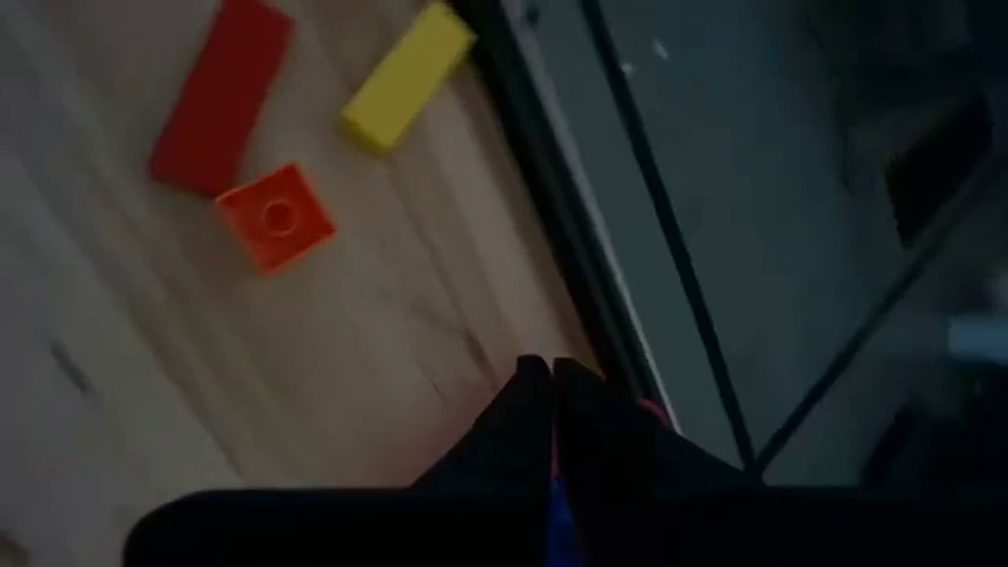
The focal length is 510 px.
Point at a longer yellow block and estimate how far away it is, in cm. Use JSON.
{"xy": [415, 68], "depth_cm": 22.3}
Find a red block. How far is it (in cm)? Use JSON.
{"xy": [205, 136], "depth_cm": 17.9}
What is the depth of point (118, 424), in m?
0.178
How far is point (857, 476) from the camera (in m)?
2.350
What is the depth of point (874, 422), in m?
2.449
